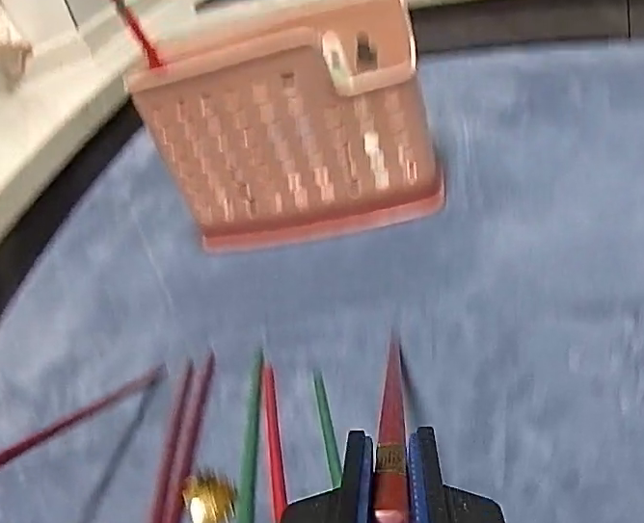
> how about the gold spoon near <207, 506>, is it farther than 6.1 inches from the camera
yes
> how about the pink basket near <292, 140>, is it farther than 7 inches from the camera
yes
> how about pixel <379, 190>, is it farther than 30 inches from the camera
no
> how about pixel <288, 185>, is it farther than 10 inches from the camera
yes
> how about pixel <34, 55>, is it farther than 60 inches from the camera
no
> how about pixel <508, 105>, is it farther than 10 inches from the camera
yes
